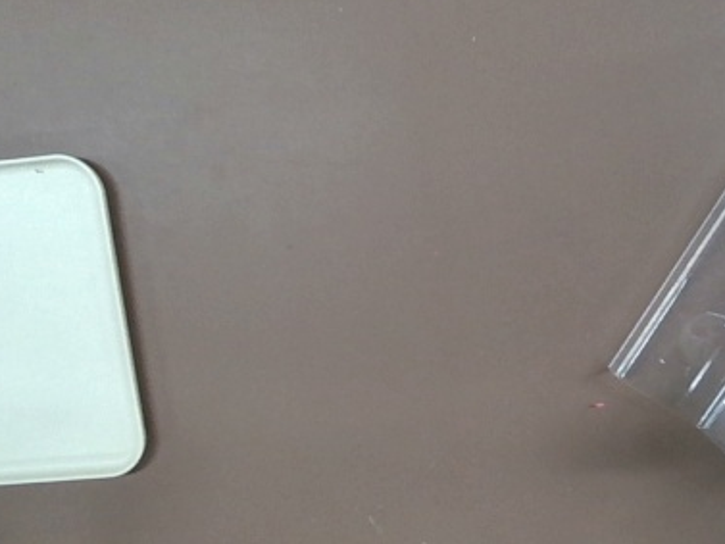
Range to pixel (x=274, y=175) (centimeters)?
About 59.8 centimeters from the camera.

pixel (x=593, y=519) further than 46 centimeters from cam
yes

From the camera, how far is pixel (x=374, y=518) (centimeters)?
It's 61.6 centimeters away.

